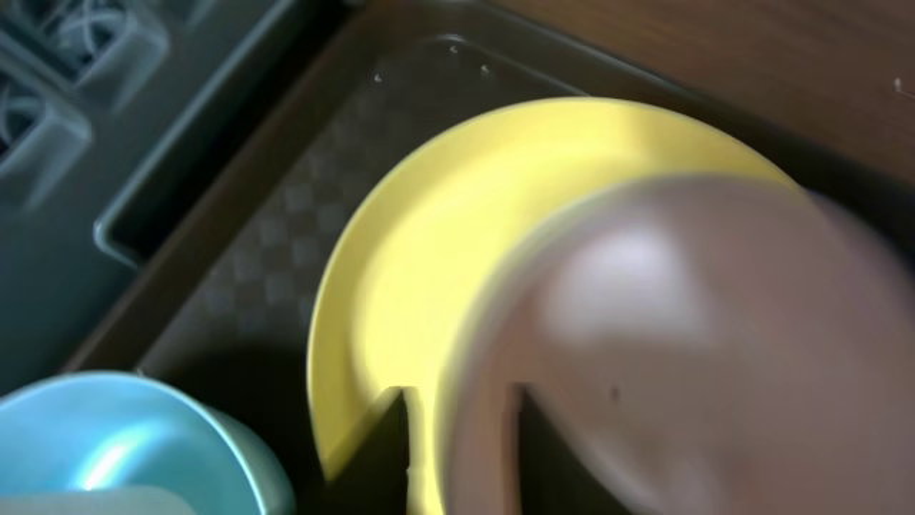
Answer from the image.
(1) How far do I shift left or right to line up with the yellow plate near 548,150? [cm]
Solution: 3.6cm right
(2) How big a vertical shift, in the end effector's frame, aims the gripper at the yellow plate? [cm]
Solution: 3.3cm up
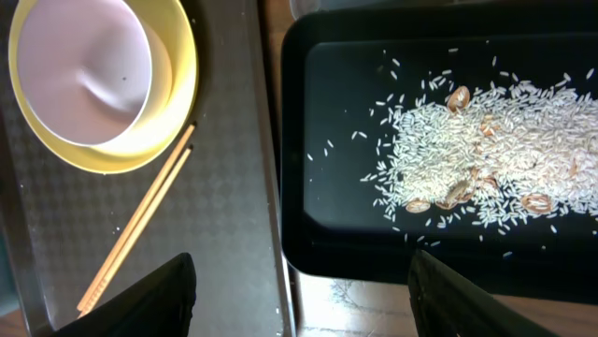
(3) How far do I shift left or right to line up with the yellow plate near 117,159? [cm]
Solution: 16.8cm left
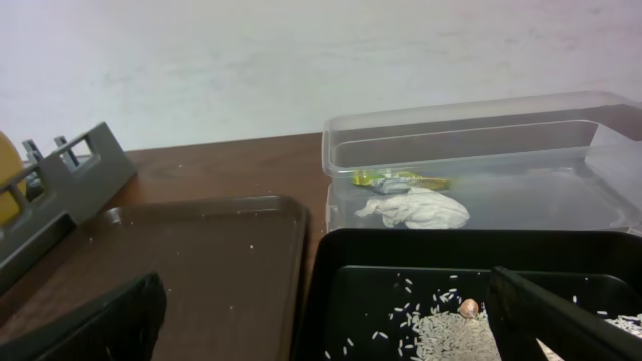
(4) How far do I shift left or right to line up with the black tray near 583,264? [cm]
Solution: 22.8cm right
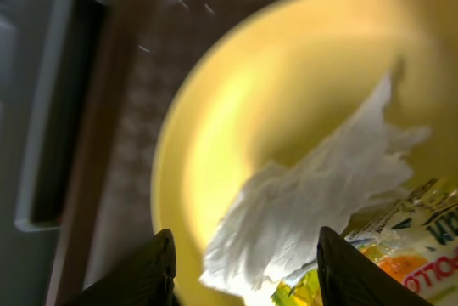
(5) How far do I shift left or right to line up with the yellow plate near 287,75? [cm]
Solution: 2.3cm right
